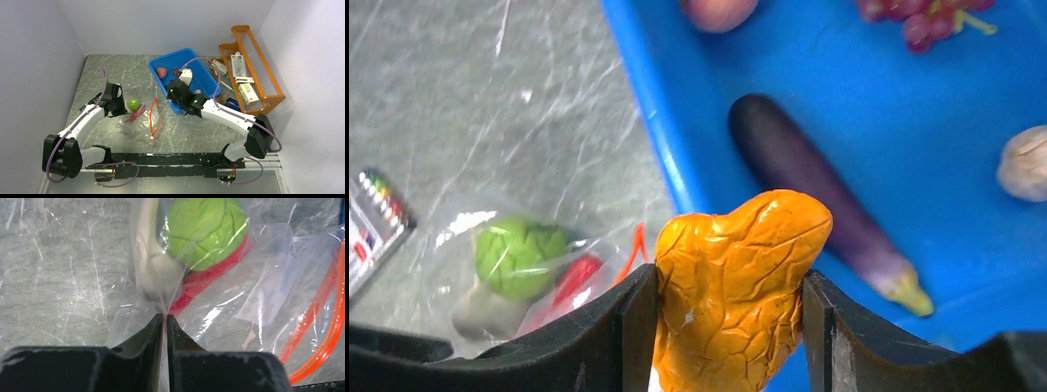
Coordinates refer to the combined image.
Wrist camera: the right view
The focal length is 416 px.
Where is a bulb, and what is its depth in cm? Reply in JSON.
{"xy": [1043, 162], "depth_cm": 25.6}
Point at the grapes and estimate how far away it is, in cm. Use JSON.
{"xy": [922, 19], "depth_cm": 29.6}
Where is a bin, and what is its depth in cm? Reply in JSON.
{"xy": [909, 125], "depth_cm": 31.6}
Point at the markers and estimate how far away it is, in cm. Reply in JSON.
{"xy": [365, 231], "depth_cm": 41.6}
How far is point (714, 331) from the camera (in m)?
0.138
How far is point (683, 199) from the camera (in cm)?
21.7
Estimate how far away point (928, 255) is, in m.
0.298
